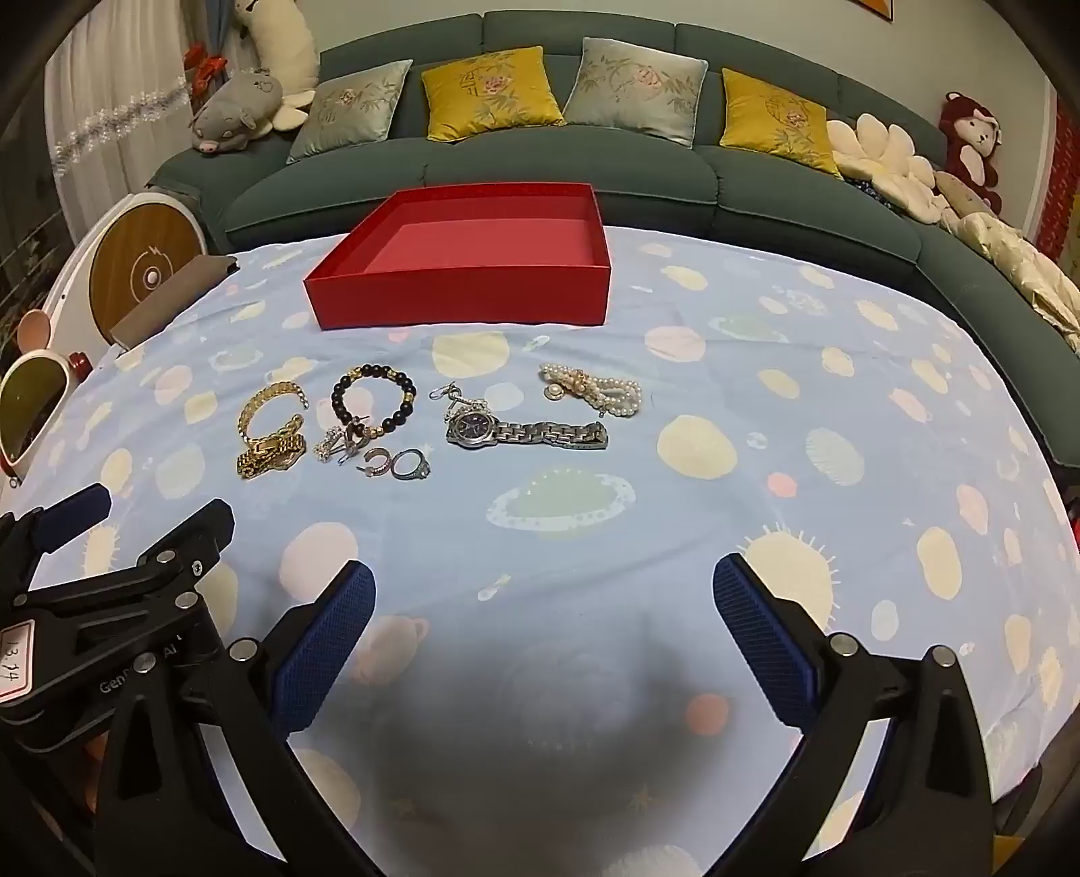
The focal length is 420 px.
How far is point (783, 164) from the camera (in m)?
0.839
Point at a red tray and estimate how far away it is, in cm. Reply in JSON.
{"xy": [481, 251], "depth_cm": 39.6}
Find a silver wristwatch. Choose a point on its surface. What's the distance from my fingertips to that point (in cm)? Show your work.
Where the fingertips would meet: pixel (543, 552), depth ≈ 12.9 cm
Silver wristwatch: pixel (474, 428), depth ≈ 23.5 cm
Forward = object depth − fingertip depth = 23.5 − 12.9 = 10.6 cm
Right of the fingertips ≈ -3.9 cm
Down from the fingertips ≈ -4.2 cm
Straight-line distance = √(forward² + right² + down²) = √(10.6² + (-3.9)² + (-4.2)²) = 12.1 cm
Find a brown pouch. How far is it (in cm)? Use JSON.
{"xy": [204, 272], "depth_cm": 41.8}
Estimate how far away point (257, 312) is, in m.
0.346
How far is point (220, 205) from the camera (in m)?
0.856
